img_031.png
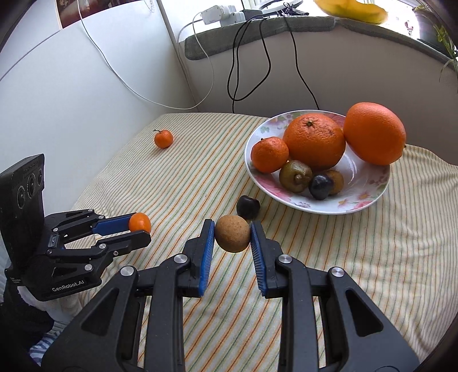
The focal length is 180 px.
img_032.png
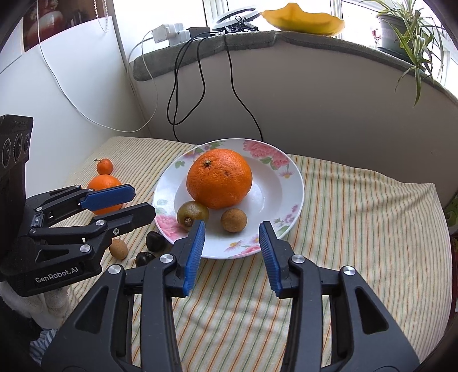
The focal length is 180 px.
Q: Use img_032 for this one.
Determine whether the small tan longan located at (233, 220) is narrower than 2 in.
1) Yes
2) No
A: 1) Yes
